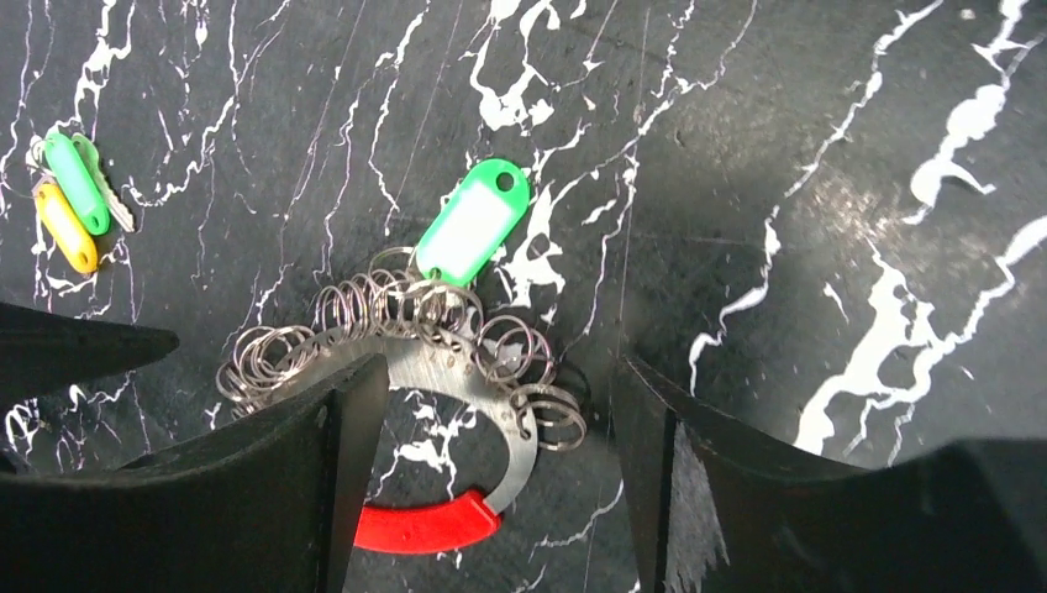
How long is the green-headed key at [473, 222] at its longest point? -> 46 mm
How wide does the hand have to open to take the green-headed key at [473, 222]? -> 22 mm
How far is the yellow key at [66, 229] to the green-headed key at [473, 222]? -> 219 mm
